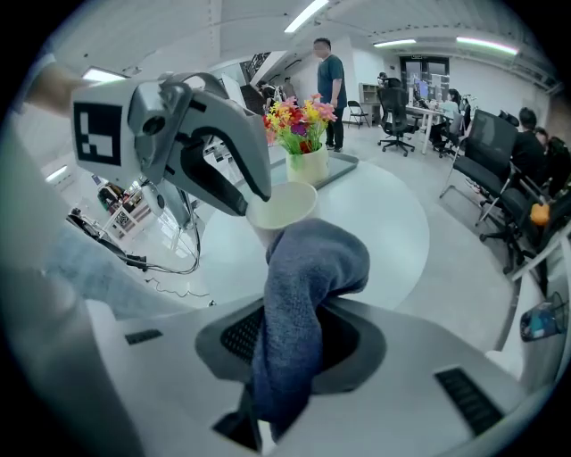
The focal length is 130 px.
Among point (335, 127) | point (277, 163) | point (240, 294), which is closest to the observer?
point (240, 294)

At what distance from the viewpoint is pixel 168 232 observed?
1.653m

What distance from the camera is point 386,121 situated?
4.537 ft

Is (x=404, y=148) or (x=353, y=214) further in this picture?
(x=404, y=148)

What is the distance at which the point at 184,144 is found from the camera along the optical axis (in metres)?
0.086

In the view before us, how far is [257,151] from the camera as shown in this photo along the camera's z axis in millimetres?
103

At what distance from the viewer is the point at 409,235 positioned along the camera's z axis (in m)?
0.168

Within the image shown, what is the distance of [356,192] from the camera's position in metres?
0.262

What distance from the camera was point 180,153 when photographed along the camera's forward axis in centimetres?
9.0

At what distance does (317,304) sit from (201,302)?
124.8 cm

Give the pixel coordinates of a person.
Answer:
[330, 77]

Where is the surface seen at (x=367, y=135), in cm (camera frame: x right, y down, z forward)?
(165.6, -197.3, 229.7)

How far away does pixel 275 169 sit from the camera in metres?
0.427

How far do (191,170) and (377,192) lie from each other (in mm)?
312

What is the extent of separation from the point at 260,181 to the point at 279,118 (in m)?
0.155

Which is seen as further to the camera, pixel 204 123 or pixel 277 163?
pixel 277 163

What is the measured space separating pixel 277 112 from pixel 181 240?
189.4 centimetres

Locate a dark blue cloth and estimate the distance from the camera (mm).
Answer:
(302,286), 70 mm

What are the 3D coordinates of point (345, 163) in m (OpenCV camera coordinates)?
(0.162, -0.184, 0.350)

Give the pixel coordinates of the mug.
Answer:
(285, 207)
